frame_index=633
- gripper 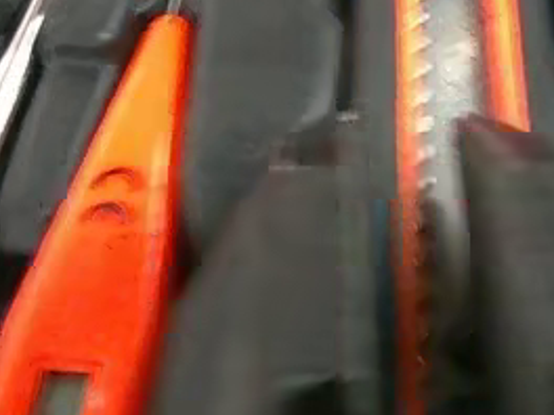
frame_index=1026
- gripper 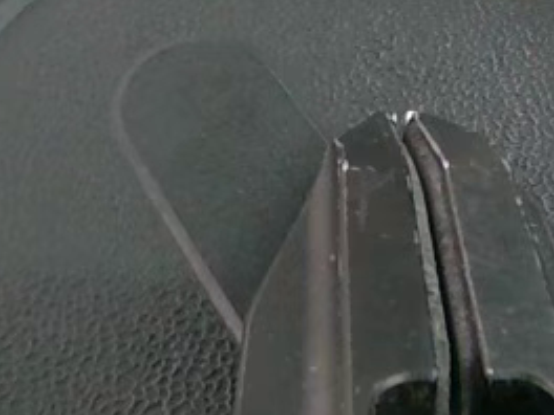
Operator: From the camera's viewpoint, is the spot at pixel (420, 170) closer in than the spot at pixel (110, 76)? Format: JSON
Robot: {"result": true}
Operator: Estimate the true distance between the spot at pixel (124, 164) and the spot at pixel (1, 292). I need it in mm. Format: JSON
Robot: {"result_mm": 22}
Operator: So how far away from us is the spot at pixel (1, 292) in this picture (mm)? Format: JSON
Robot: {"result_mm": 104}
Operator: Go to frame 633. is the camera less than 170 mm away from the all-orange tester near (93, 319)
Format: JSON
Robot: {"result": true}
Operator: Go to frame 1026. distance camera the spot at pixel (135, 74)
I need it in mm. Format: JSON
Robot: {"result_mm": 121}
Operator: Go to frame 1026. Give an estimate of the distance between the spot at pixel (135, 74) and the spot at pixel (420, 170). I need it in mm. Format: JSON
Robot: {"result_mm": 56}
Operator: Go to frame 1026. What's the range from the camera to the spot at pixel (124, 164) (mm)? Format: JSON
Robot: {"result_mm": 112}
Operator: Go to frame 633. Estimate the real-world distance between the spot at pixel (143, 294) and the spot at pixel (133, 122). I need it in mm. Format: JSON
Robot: {"result_mm": 23}
